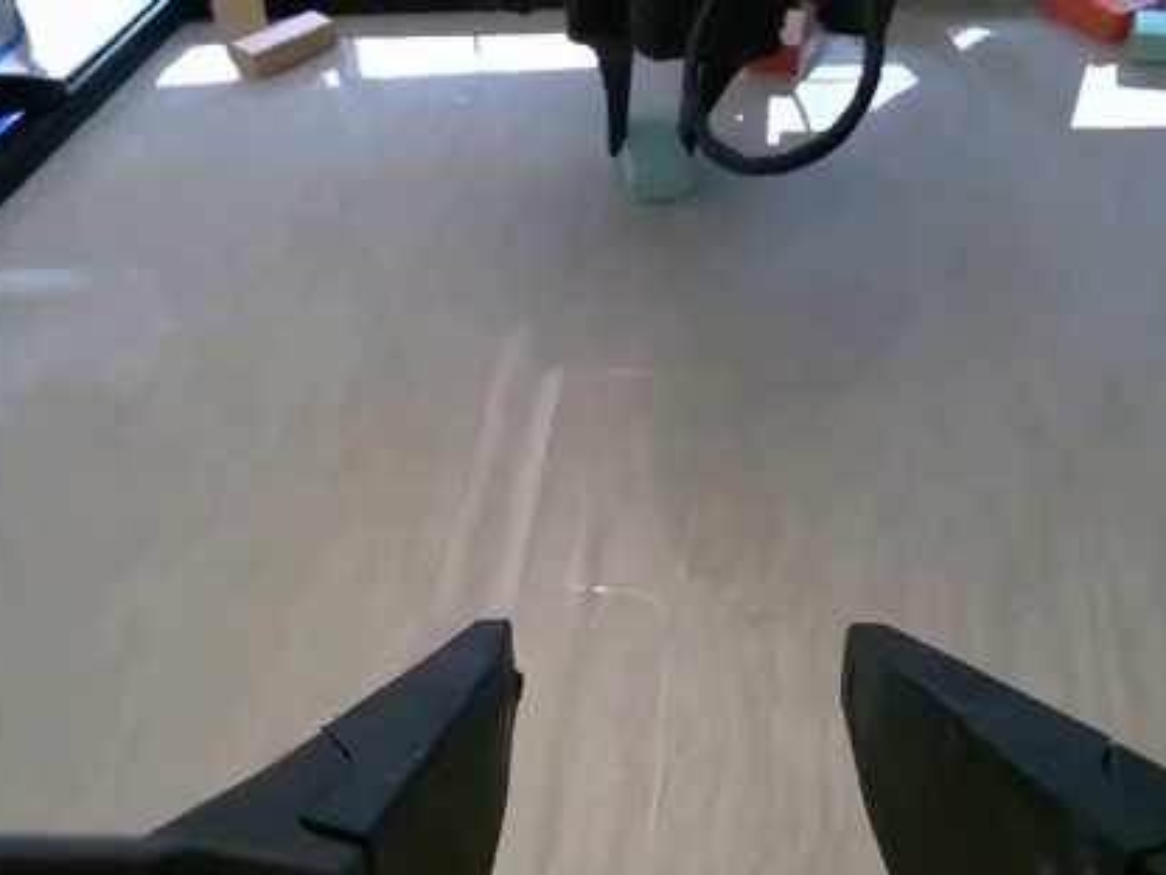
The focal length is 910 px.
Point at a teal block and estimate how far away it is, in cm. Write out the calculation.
Position in the image: (654, 155)
Endpoints: (620, 161), (693, 161)
Size in pixels = 693 - 620 = 73 px
True size ≈ 3.6 cm
Depth = focal length * true size / size in pixels = 910 * 3.6 / 73 = 44.9 cm
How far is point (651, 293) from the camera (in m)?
0.394
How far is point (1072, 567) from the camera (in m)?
0.285
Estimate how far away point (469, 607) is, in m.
0.298
